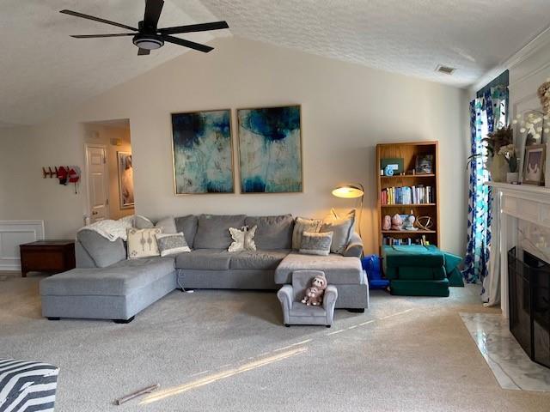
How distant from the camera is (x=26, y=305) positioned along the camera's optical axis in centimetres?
480

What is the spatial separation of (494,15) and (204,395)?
10.9 ft

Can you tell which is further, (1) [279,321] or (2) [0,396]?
(1) [279,321]

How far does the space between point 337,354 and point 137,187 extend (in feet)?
14.0

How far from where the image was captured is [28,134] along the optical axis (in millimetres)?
6602

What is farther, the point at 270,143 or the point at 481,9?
the point at 270,143

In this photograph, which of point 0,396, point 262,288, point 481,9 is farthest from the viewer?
point 262,288

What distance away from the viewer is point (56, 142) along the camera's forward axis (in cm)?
653

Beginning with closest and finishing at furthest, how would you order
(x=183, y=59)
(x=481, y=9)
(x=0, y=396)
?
(x=0, y=396) < (x=481, y=9) < (x=183, y=59)

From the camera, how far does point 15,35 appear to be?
407cm

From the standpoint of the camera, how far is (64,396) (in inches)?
110

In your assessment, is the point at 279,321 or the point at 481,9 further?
the point at 279,321

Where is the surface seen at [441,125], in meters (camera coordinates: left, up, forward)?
(-2.18, 1.05, 5.43)

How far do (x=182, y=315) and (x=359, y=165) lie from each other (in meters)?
3.01

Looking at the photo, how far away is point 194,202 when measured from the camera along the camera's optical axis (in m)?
6.19

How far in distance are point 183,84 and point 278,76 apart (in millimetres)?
1432

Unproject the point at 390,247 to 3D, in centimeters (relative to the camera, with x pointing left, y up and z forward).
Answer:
(-142, -51, 507)

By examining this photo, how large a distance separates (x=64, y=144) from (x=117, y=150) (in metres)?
1.08

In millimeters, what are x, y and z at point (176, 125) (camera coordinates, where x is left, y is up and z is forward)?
(1453, 1187, 6105)

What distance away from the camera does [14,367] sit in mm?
2230

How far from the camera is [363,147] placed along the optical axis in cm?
561

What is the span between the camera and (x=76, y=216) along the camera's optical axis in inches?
258

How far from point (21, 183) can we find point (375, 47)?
579cm
